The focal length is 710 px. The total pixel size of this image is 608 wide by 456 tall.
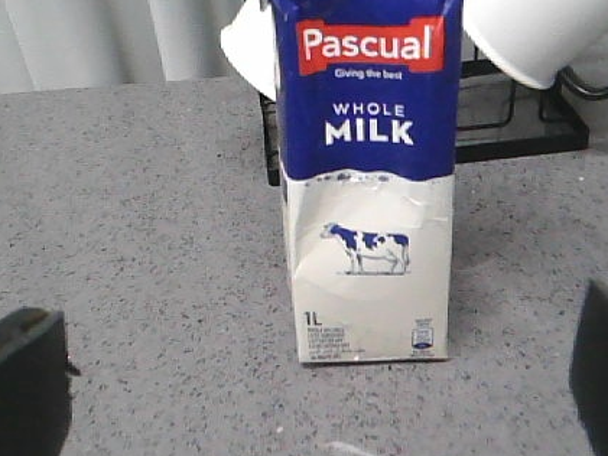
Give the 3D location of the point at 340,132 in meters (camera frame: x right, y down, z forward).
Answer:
(0.014, -0.038, 0.276)

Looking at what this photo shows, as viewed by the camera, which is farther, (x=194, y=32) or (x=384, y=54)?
(x=194, y=32)

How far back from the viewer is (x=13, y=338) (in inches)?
3.98

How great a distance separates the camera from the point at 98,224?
0.466m

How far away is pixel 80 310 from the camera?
40.2 centimetres

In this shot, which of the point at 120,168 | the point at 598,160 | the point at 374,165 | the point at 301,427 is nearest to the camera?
the point at 374,165

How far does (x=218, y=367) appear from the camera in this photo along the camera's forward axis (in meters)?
0.361

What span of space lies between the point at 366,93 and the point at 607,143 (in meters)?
0.296

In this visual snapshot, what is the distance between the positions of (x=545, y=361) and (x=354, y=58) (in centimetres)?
18.3

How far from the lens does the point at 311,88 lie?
0.264 m

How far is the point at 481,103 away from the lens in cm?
53.7

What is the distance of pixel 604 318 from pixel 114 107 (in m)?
0.539

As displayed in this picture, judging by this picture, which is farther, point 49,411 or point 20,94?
point 20,94

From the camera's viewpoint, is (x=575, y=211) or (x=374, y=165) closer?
(x=374, y=165)

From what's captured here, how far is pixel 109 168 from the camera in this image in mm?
519

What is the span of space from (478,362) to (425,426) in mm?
46

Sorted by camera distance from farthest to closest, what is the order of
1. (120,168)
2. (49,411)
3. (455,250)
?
1. (120,168)
2. (455,250)
3. (49,411)

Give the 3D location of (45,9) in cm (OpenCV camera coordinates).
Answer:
(-21.2, -18.0, 58.6)

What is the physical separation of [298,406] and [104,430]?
8.9 centimetres

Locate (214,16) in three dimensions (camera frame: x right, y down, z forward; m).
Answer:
(-0.077, -0.183, 0.610)

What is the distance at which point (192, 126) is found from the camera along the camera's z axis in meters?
0.559

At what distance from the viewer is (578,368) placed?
12.1cm

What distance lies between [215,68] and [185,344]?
0.328 metres
